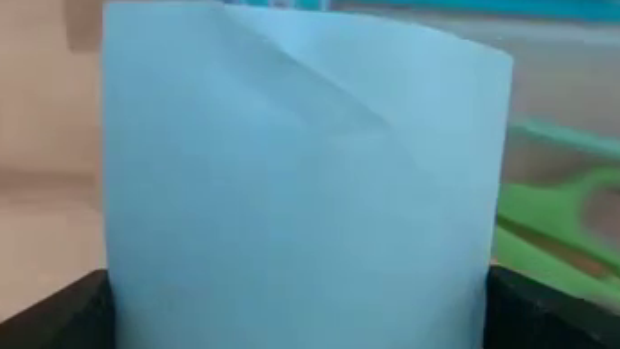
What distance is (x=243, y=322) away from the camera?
8.5 cm

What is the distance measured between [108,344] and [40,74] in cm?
11.5

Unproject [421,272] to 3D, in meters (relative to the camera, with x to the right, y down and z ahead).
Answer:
(0.016, 0.015, 0.089)

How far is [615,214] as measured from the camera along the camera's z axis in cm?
21.6

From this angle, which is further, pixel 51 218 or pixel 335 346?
pixel 51 218

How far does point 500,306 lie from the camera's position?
0.100 m

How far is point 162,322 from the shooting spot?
0.294ft

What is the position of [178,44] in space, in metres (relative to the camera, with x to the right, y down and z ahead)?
(-0.019, -0.019, 0.082)

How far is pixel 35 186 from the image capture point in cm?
18.3

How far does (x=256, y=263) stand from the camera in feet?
0.273

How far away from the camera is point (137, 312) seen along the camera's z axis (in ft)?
0.304

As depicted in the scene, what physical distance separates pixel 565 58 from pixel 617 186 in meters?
0.047

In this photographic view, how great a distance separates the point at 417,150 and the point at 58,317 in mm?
56

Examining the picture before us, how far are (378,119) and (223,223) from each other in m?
0.026

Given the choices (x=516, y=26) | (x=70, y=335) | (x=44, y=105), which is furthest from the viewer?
(x=516, y=26)

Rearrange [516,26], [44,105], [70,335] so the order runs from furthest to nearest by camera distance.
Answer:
1. [516,26]
2. [44,105]
3. [70,335]

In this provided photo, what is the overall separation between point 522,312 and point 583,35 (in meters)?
0.144

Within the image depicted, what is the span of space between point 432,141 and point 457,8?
0.125 m

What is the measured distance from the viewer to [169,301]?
0.089m

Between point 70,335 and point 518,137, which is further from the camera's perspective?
point 518,137

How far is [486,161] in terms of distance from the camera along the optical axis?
9.5 cm

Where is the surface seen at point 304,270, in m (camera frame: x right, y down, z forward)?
(-0.001, 0.014, 0.083)

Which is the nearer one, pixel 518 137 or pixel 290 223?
pixel 290 223
